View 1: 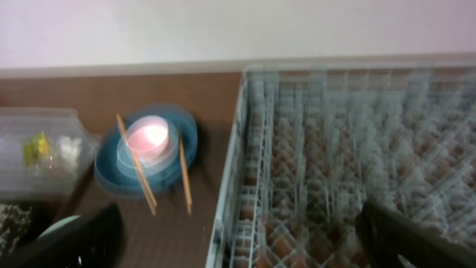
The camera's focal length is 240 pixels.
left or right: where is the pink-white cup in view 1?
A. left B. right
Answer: A
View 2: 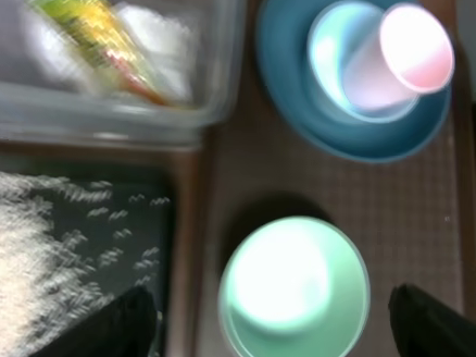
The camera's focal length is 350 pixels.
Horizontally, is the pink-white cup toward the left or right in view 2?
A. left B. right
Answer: B
